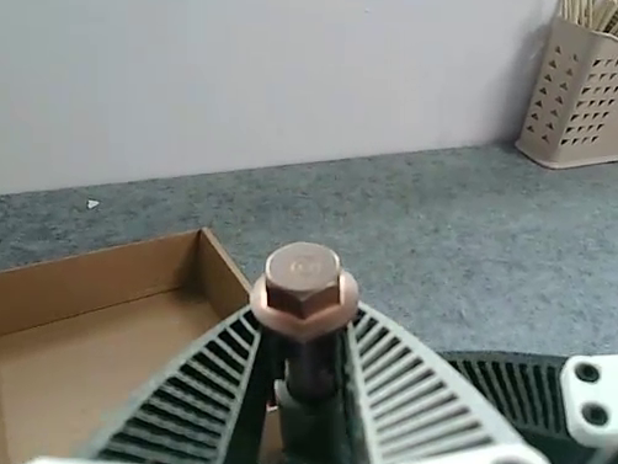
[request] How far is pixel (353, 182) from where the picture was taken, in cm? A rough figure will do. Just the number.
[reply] 56
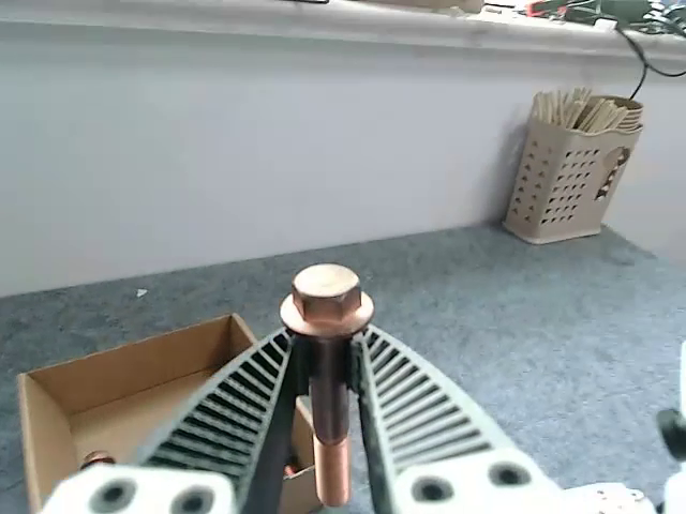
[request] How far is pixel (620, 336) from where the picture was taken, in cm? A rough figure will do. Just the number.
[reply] 51
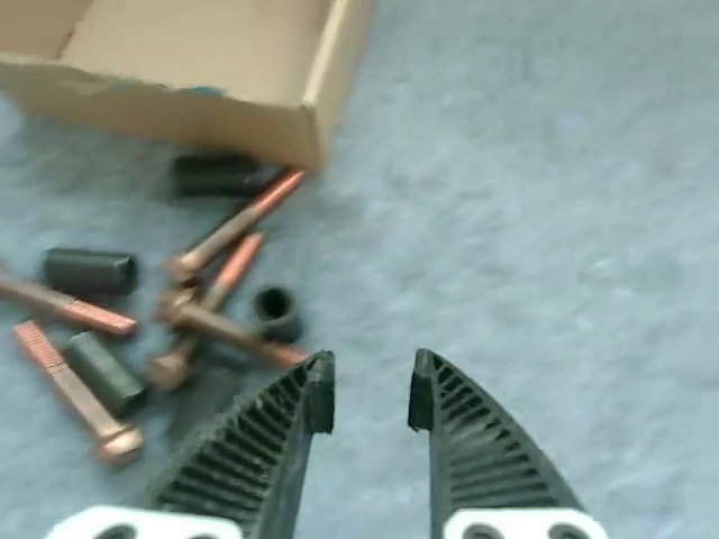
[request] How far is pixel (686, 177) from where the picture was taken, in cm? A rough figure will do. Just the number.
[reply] 24
